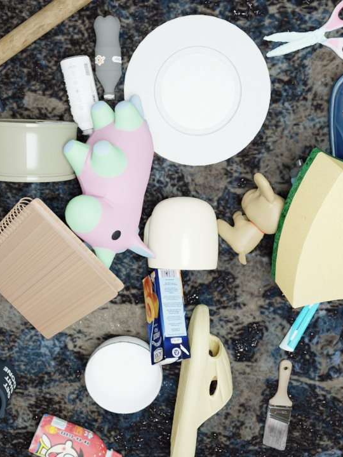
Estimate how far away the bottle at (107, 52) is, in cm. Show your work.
Edges: (107, 15), (109, 99)
Physical size ≈ 11.6 cm
Apparent size = √((109 - 107)² + (99 - 15)²) = 84 px
Focal length ≈ 580 px
Distance = focal length · physical size / apparent size = 580 · 11.6 / 84 = 80.1 cm
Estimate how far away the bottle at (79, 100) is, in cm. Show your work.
Edges: (72, 56), (90, 134)
Physical size ≈ 11.1 cm
Apparent size = √((90 - 72)² + (134 - 56)²) = 80 px
Distance = focal length · physical size / apparent size = 580 · 11.1 / 80 = 80.5 cm
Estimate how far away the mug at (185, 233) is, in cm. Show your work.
Edges: (143, 233), (218, 233)
Physical size ≈ 10.5 cm
Apparent size = 218 - 143 = 75 px
Distance = focal length · physical size / apparent size = 580 · 10.5 / 75 = 81.2 cm
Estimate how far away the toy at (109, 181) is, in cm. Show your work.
Edges: (104, 102), (107, 268)
Physical size ≈ 22.3 cm
Apparent size = √((107 - 104)² + (268 - 102)²) = 166 px
Distance = focal length · physical size / apparent size = 580 · 22.3 / 166 = 77.9 cm
